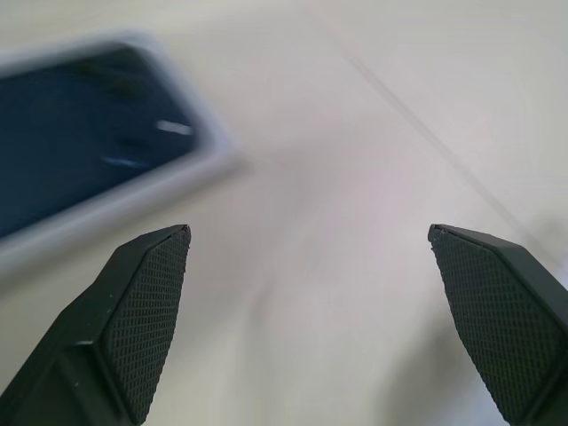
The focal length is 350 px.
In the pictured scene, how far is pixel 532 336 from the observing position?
0.062 metres

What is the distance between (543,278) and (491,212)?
157mm

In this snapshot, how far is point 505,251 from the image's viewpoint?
7.3cm

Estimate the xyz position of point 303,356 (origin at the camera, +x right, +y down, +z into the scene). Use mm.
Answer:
(10, 59, 143)

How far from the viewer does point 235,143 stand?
0.180 metres

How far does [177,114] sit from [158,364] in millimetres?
135

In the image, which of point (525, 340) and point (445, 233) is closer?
point (525, 340)

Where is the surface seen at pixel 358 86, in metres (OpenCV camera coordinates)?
(0.052, -0.083, 0.229)

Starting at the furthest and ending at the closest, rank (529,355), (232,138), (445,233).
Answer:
1. (232,138)
2. (445,233)
3. (529,355)

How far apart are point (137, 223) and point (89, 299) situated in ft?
0.303

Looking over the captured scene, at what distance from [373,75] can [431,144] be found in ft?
0.203

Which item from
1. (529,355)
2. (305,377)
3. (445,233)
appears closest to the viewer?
(529,355)

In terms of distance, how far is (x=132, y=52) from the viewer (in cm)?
19.2

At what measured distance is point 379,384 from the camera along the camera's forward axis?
143 mm

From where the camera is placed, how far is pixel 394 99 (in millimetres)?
230

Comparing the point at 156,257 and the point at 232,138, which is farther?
the point at 232,138

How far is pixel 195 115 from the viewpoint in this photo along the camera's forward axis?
0.592ft

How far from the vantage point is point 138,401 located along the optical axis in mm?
65

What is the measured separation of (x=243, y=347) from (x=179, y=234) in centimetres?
6.8

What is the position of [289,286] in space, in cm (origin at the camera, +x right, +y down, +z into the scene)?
(0.5, 3.2, 15.4)

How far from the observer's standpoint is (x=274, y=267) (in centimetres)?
15.6

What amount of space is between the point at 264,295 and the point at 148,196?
67 mm

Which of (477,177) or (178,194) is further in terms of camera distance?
(477,177)
